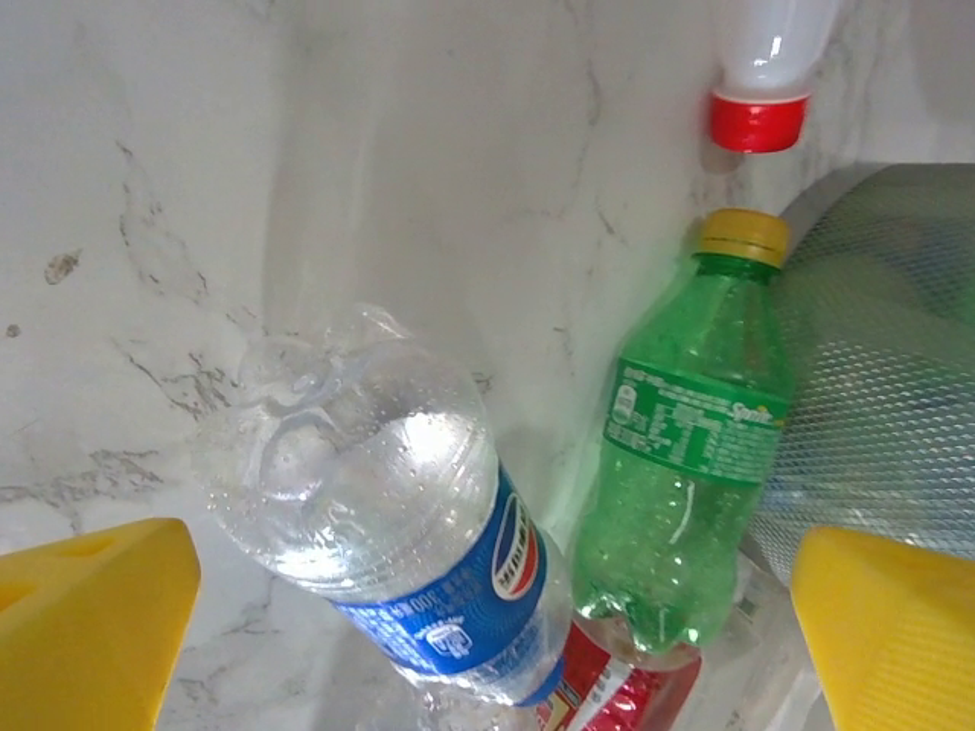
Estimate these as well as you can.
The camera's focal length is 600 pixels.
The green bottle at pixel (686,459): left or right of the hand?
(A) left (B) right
(B)
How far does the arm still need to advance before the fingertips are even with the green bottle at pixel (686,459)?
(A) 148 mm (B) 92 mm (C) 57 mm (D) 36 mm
(B)
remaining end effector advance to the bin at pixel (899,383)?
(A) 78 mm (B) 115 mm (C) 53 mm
(B)
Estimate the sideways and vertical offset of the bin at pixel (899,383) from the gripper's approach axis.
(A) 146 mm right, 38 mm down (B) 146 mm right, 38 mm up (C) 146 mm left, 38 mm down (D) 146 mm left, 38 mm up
(A)
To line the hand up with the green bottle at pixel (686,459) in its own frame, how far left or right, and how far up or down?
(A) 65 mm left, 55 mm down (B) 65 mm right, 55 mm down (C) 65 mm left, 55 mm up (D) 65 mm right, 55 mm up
(B)
